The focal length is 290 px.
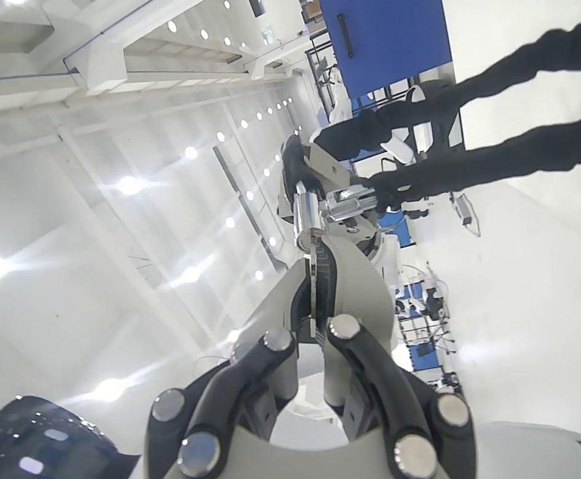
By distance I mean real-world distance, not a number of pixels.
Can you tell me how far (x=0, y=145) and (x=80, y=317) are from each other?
7.011 ft

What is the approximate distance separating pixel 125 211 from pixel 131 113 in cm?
169.8

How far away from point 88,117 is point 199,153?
189.2 centimetres

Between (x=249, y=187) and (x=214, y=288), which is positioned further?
(x=249, y=187)

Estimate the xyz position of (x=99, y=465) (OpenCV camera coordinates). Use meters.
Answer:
(-0.335, 0.396, 0.471)

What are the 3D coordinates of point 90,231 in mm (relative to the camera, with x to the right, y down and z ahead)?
(-2494, -100, 3681)

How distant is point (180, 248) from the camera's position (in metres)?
4.788

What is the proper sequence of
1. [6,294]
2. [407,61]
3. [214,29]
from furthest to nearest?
[214,29]
[6,294]
[407,61]

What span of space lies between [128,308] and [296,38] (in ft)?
22.162

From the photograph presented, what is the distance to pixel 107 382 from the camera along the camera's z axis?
10.946 ft

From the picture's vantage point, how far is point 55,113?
12.479 ft

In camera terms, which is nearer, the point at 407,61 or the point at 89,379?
the point at 407,61

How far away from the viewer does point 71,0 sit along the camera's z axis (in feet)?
13.225

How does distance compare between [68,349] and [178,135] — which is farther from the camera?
[178,135]

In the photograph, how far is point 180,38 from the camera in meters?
5.547

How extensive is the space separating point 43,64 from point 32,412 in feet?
17.962

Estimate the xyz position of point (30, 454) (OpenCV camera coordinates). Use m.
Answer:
(-0.416, 0.340, 0.417)

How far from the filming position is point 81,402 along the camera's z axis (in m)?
3.041

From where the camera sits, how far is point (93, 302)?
346.5cm

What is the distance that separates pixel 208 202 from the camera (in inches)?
218.59

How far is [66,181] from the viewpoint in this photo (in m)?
3.604

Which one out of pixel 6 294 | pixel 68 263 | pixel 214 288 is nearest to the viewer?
pixel 6 294

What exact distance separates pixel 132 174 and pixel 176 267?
1.543m
